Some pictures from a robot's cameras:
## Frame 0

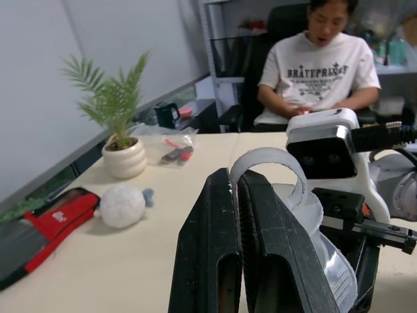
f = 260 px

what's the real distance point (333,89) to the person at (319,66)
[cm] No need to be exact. 12
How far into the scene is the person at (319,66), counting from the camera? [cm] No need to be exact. 109
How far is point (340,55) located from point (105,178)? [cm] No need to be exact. 103
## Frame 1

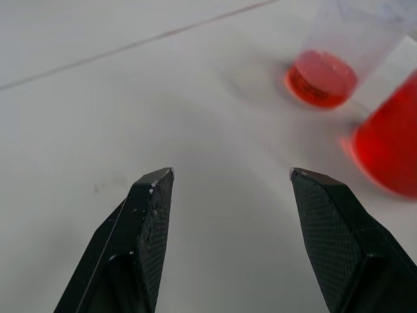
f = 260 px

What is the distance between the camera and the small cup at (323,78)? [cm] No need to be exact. 23
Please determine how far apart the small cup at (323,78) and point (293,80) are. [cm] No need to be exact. 3
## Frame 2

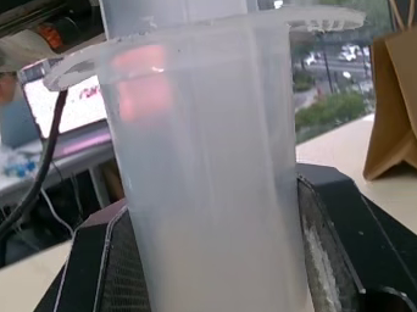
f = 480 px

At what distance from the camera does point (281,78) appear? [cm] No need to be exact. 8
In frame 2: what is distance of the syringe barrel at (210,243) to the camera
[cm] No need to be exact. 8
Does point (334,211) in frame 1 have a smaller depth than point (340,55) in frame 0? yes
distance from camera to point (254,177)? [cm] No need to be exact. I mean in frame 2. 8
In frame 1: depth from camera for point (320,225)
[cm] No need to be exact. 8
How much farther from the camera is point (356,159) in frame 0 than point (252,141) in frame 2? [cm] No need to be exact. 9
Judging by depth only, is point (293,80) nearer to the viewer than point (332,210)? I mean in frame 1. no
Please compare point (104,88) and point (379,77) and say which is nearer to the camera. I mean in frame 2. point (104,88)
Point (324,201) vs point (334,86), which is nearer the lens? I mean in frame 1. point (324,201)
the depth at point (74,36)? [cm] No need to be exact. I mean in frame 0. 87
